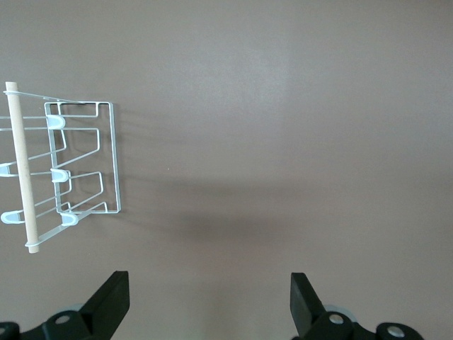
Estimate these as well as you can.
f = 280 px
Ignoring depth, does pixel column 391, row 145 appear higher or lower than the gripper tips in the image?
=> higher
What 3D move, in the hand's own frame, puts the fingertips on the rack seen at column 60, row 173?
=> 24.0 cm left, 4.0 cm up, 24.4 cm forward
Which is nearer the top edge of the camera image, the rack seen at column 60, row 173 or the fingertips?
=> the rack seen at column 60, row 173
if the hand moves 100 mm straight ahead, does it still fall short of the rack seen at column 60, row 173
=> yes
